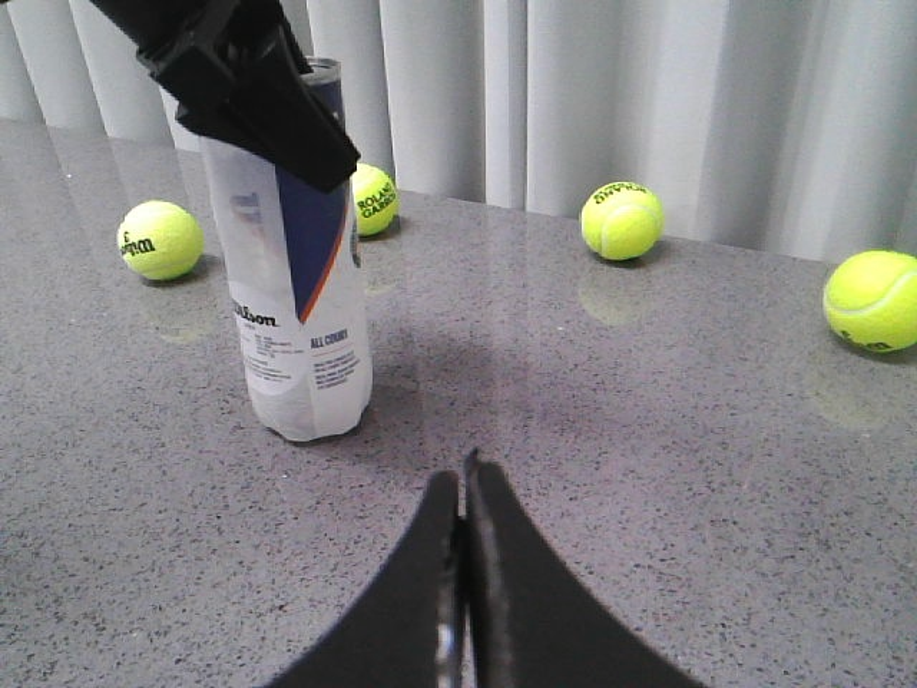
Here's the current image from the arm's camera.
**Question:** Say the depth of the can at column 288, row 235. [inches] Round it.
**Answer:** 14

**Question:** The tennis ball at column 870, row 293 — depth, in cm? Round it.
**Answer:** 47

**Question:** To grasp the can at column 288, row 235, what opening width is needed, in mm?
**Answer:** 70

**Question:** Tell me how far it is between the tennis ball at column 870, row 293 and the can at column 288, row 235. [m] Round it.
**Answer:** 0.37

